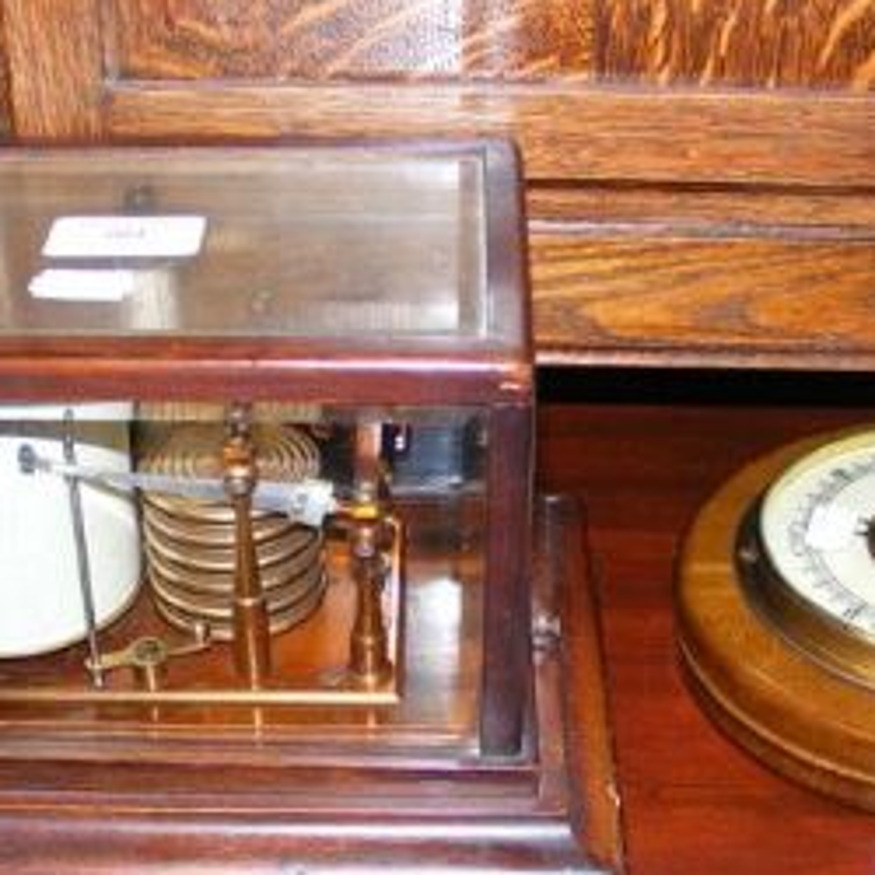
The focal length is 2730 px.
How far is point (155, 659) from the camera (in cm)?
97.1
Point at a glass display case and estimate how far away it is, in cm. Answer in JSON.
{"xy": [124, 572], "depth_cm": 98.4}
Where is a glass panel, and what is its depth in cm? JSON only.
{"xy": [117, 547], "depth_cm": 97.7}
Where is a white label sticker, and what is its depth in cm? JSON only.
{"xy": [127, 236], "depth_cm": 94.7}
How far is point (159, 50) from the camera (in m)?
1.004
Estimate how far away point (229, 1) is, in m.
0.991
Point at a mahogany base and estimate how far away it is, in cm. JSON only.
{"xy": [176, 845], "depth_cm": 94.3}
